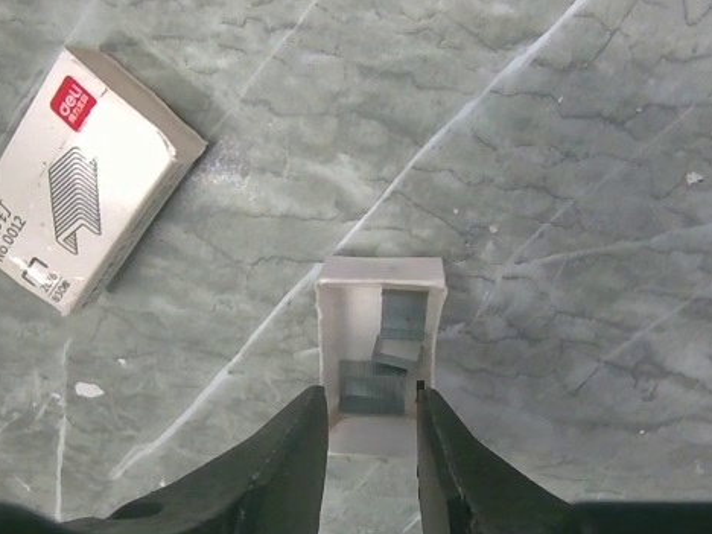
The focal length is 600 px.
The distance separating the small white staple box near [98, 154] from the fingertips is 82mm.
